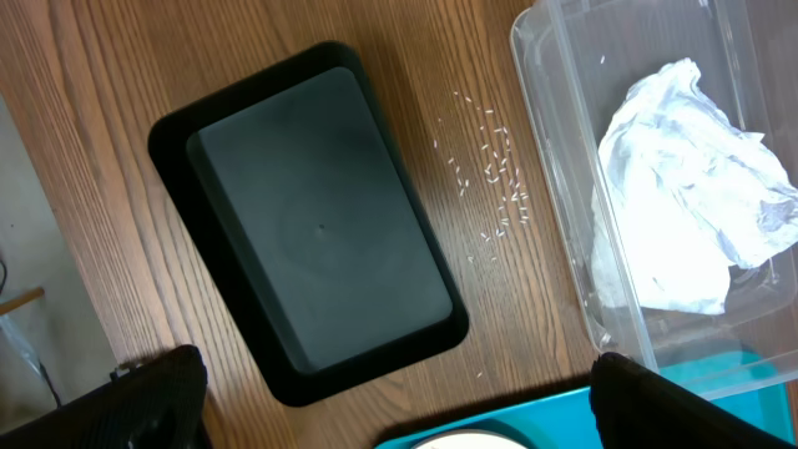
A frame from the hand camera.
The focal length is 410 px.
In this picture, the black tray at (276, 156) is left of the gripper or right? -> Left.
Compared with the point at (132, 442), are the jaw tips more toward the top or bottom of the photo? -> Top.
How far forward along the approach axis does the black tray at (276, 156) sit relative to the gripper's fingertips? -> About 283 mm.
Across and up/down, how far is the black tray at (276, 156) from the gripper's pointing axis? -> 112 mm to the left, 32 mm down.
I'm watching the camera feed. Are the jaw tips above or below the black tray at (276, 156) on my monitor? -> Below.
